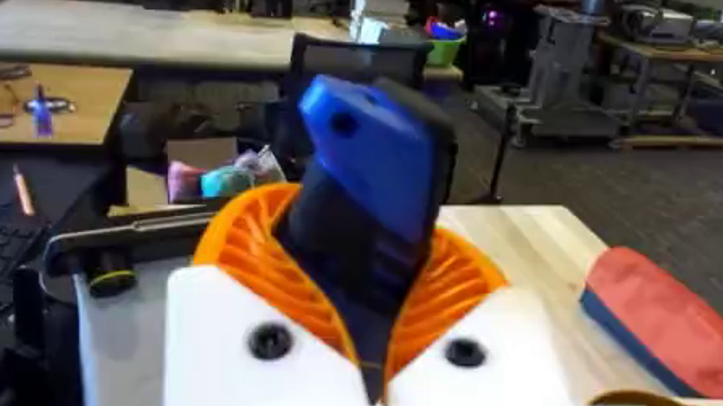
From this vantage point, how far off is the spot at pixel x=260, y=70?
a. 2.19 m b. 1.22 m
a
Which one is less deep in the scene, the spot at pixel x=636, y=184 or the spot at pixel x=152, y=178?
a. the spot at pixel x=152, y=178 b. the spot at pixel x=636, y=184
a
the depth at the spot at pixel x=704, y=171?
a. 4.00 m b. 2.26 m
a
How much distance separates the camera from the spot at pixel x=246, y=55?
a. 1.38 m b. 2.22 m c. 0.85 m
b
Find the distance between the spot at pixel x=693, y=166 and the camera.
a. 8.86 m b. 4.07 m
b
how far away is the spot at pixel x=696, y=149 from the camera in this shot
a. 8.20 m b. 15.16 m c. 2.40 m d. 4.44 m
d
